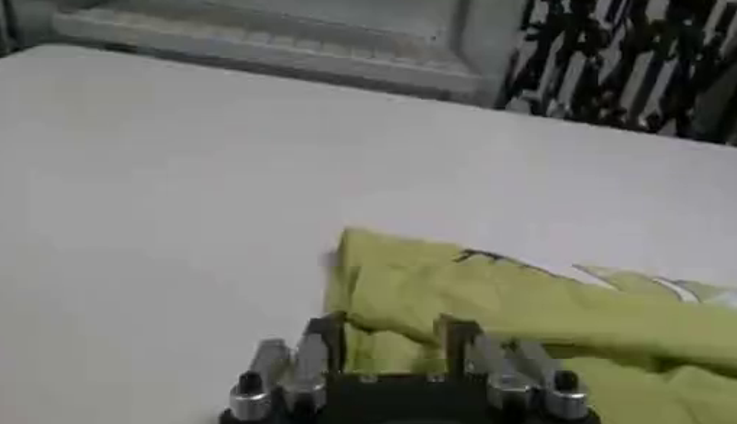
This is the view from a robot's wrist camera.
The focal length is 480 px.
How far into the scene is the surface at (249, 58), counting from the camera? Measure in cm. 100.5 centimeters
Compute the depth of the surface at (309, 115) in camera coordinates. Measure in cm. 49.6 centimeters
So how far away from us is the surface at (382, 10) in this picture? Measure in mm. 1322 millimeters
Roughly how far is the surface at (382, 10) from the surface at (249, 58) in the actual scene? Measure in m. 0.489 meters
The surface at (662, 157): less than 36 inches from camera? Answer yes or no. yes
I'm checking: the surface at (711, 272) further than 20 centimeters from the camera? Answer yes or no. yes
